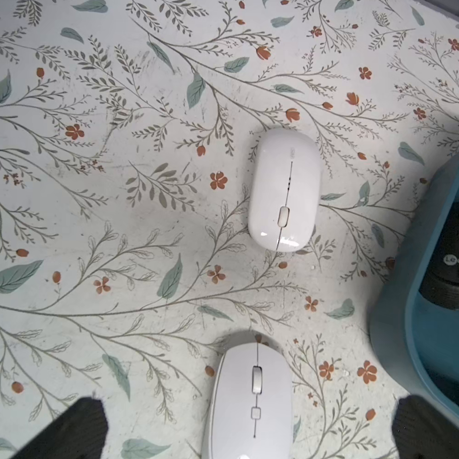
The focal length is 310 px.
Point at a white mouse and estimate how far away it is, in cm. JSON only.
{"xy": [247, 435], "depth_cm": 20.6}
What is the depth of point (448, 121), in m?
0.35
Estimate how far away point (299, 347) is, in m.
0.25
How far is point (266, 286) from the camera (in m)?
0.26
